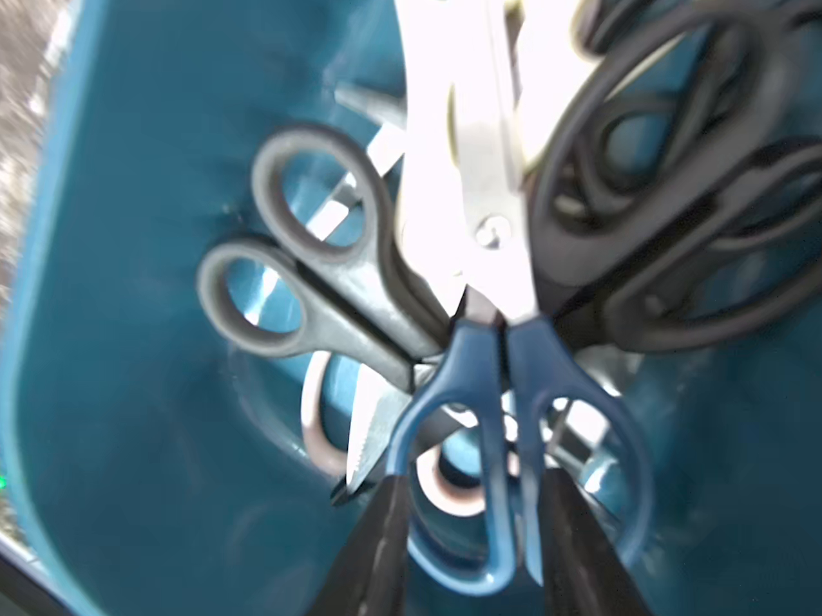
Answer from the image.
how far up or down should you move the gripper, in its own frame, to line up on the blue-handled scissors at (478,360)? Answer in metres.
Go 0.025m up.

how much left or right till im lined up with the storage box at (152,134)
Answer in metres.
It's 0.071m to the left.

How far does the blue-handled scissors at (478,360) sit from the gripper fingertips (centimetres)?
I estimate 2.9cm.

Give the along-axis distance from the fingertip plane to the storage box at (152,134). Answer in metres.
The storage box at (152,134): 0.035m.

